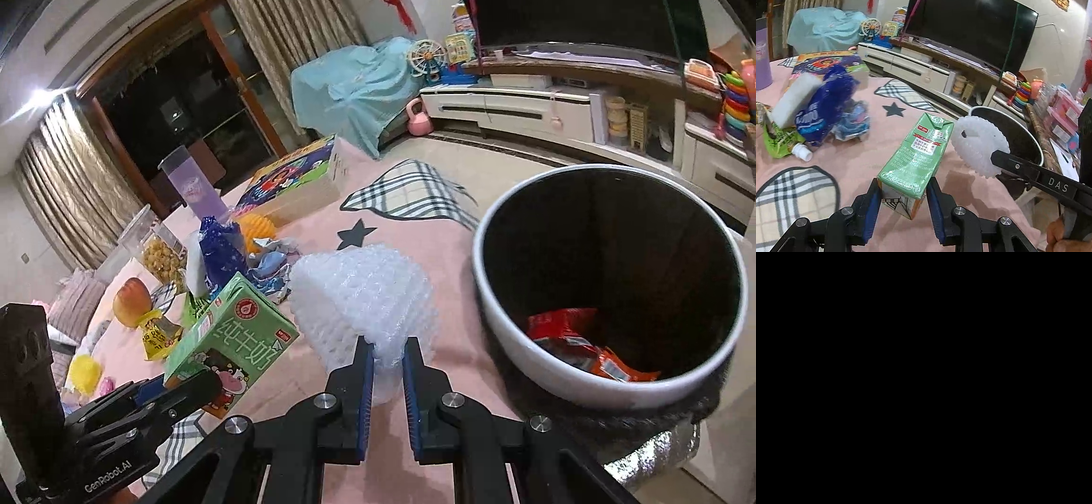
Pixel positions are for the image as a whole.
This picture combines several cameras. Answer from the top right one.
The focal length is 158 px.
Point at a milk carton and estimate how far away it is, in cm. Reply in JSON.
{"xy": [918, 152], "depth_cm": 11.8}
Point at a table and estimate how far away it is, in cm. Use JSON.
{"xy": [859, 168], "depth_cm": 19.0}
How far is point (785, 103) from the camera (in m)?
0.157
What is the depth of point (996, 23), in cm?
84.3
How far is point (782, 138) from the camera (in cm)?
16.8
